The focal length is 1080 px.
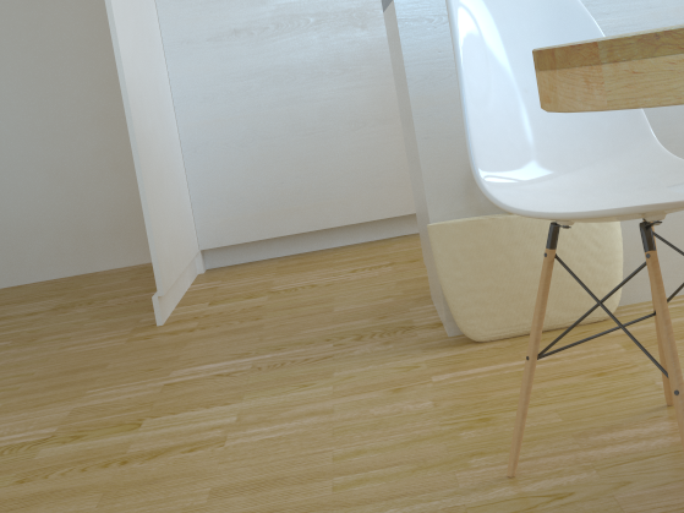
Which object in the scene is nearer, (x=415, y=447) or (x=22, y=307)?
(x=415, y=447)

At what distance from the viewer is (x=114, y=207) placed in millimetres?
5279

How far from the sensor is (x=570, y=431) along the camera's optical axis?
2074 mm

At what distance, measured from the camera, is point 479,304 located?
9.10ft

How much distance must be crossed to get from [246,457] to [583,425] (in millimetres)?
684

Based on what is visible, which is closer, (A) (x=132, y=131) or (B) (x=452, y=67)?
(B) (x=452, y=67)

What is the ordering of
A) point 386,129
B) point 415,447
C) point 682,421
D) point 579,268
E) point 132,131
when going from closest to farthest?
1. point 682,421
2. point 415,447
3. point 579,268
4. point 132,131
5. point 386,129

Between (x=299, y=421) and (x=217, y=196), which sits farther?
(x=217, y=196)

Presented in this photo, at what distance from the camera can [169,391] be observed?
2903mm

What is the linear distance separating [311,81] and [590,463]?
295 cm

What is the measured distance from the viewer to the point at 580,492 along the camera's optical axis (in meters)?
1.80

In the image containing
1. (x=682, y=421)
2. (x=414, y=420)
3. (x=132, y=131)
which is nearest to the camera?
(x=682, y=421)

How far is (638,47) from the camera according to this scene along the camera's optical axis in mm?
931

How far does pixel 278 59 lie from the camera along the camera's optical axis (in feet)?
15.0

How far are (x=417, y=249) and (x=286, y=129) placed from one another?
30.9 inches

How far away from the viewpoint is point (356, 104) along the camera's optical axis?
4.61 m

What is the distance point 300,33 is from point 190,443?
8.25 feet

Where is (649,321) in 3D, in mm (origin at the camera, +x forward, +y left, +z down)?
(2717, -774, 164)

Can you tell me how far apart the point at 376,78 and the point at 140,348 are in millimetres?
1704

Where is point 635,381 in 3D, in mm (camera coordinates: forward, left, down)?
(2286, -619, 263)

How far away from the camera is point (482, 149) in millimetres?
1805

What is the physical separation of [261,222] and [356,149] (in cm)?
51

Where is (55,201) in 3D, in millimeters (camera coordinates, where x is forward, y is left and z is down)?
(5270, 1360, -268)
